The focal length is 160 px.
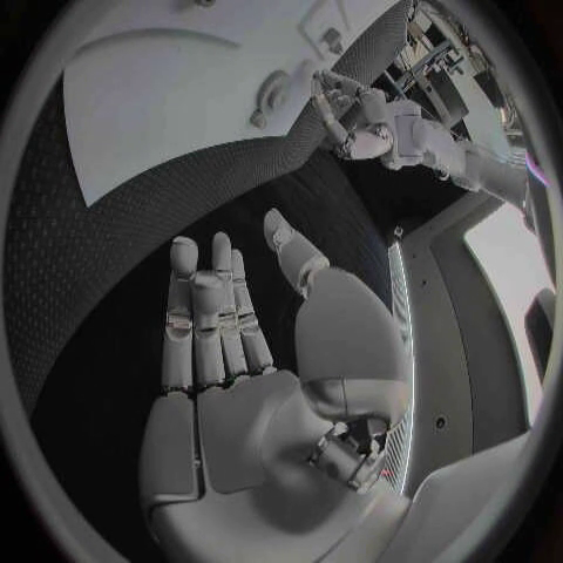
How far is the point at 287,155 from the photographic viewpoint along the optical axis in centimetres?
46.3

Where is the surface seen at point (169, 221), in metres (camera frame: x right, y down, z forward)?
(-0.180, -0.080, 0.220)

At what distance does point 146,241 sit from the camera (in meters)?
0.196

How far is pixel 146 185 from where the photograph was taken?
133 millimetres

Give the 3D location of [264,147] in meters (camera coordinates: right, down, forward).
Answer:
(-0.029, -0.237, 0.303)

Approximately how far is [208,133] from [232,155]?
91 mm

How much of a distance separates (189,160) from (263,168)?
0.874 feet

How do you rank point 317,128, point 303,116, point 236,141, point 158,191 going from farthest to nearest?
point 317,128
point 303,116
point 236,141
point 158,191

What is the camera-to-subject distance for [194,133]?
136mm

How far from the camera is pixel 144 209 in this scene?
6.11 inches

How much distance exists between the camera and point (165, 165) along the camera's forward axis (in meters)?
0.140

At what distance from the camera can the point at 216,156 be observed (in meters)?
0.206

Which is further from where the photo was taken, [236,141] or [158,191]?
[236,141]

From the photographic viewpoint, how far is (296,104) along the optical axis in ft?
0.791

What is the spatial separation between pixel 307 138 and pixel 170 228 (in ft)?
1.661

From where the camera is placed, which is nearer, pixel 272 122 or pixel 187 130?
pixel 187 130

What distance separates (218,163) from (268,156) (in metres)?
0.177

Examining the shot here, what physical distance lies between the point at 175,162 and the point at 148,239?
0.115 metres

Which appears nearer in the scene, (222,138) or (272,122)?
(222,138)

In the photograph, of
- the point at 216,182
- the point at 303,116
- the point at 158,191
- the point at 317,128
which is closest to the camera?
the point at 158,191

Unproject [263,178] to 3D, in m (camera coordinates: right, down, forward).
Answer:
(-0.044, -0.250, 0.446)

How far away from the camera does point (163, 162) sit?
5.22 inches

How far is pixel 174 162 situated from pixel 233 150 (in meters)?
0.115
